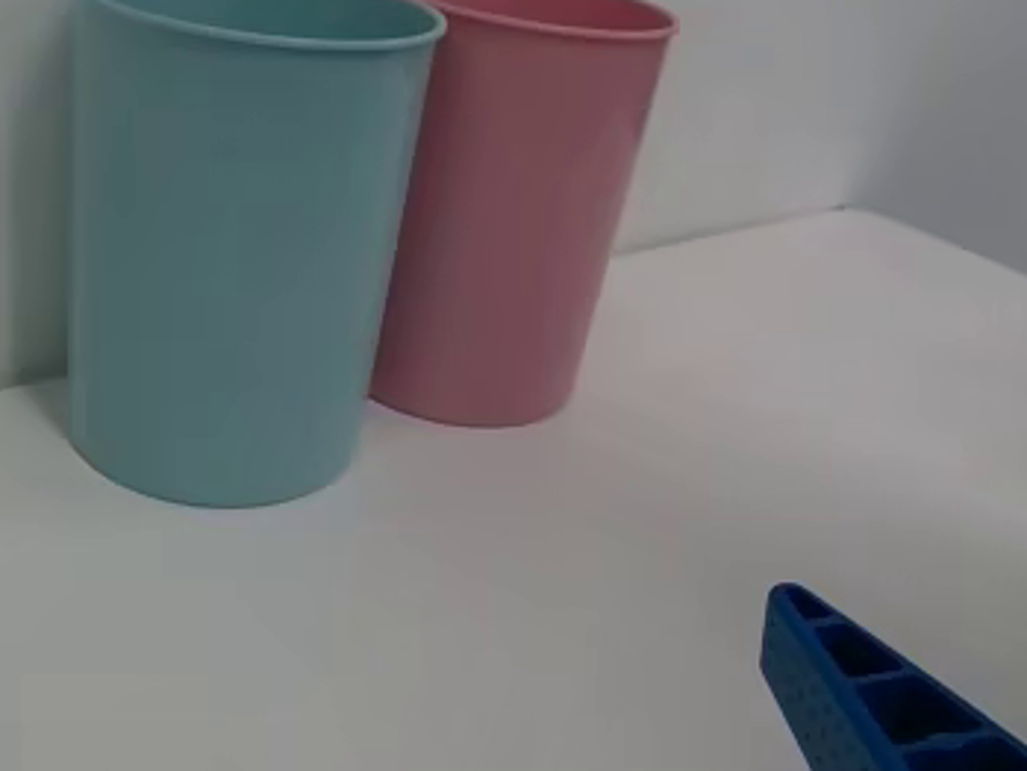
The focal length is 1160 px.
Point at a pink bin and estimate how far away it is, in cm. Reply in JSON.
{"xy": [534, 125], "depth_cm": 56.1}
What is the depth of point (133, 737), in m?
0.412
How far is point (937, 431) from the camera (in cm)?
70.7
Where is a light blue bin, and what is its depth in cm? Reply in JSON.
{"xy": [239, 183], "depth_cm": 46.8}
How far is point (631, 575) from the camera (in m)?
0.537
